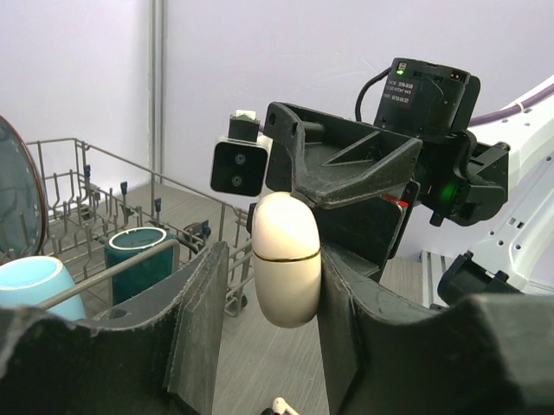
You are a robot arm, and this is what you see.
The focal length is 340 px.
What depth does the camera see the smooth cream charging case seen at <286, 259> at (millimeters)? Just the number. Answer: 108
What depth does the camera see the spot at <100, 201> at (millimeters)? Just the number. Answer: 758
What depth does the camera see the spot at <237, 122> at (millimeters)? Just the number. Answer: 261
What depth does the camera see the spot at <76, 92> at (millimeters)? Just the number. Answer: 671
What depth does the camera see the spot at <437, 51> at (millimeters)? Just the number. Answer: 609
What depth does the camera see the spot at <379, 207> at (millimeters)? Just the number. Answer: 189
